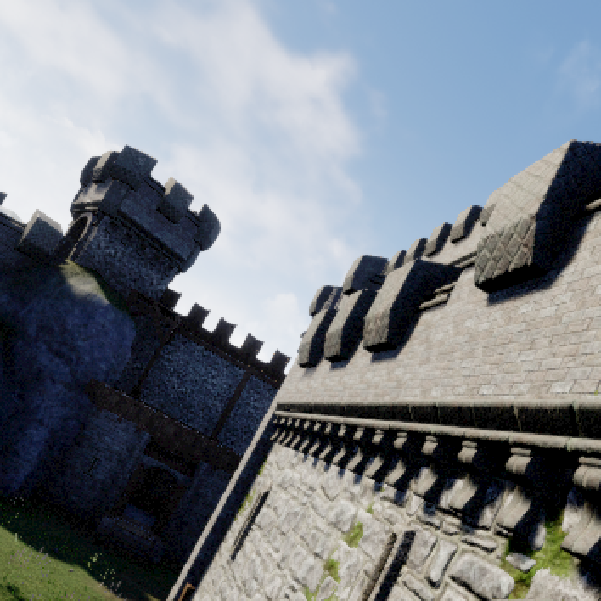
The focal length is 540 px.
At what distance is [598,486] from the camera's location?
454cm

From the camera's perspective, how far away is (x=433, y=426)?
7.66m

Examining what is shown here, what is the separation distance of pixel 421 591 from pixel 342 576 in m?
2.45

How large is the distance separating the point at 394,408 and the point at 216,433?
986 inches

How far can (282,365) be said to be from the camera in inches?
1385

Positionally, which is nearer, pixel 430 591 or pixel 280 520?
pixel 430 591

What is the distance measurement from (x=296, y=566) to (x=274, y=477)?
530cm

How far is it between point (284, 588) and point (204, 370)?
2339 cm

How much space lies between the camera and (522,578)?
201 inches

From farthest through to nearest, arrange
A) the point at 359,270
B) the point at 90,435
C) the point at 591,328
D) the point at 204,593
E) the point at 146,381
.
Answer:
the point at 146,381
the point at 359,270
the point at 90,435
the point at 204,593
the point at 591,328

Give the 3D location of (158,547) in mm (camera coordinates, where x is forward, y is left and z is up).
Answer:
(22471, 6287, -10939)

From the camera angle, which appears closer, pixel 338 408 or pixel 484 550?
pixel 484 550

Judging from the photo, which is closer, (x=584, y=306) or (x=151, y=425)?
(x=584, y=306)

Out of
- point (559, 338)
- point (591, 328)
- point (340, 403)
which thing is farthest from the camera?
point (340, 403)

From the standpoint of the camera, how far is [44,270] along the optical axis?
1053 inches

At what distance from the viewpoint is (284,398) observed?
1811 centimetres

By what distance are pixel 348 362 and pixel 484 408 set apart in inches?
272

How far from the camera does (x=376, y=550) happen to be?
25.9 feet

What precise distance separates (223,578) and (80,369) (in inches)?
540

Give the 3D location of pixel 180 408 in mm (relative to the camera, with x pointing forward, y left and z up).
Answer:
(32153, 7298, -6666)

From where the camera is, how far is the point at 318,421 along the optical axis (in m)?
13.4

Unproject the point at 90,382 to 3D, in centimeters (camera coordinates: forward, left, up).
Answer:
(2464, 974, -392)

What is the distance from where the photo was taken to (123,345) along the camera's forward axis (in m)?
27.0
